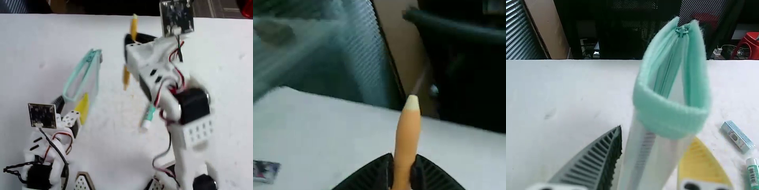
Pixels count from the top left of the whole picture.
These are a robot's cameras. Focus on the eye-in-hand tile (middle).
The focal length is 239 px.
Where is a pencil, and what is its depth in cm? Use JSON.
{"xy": [404, 147], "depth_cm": 13.4}
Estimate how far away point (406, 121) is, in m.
0.131
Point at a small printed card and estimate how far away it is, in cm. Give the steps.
Pixel: (256, 169)
Endpoints: (255, 181), (257, 160)
Size in the image = sqrt((257 - 255)**2 + (181 - 160)**2) = 21 px
True size ~ 4.3 cm
Distance = focal length * true size / size in the image = 239 * 4.3 / 21 = 48.9 cm
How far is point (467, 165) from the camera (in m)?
0.439
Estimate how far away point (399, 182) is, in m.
0.136
